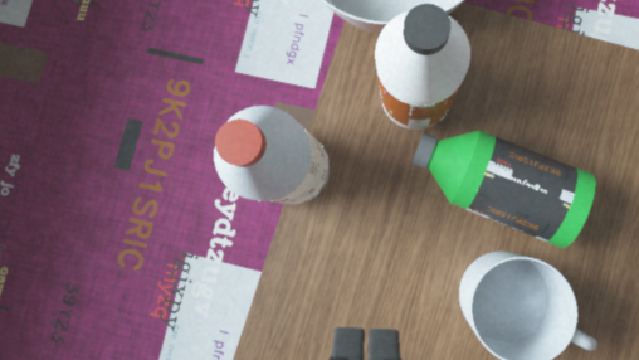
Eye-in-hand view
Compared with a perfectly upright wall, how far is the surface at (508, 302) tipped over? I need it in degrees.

90 deg.

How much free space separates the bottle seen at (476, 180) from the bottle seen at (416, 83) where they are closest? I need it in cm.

0.9 cm.

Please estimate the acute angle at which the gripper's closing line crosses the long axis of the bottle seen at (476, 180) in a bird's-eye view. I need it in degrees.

21 deg.

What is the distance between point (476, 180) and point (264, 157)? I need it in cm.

18.2 cm.

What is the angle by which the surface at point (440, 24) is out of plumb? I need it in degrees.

90 deg.

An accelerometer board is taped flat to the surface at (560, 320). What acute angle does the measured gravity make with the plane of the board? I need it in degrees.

0 deg.

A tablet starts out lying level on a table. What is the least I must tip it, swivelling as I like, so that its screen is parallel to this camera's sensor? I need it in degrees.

9 deg.

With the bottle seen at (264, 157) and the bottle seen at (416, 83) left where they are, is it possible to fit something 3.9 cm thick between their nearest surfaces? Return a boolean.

True

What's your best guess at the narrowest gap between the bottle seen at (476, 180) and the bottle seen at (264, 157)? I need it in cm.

7.8 cm.

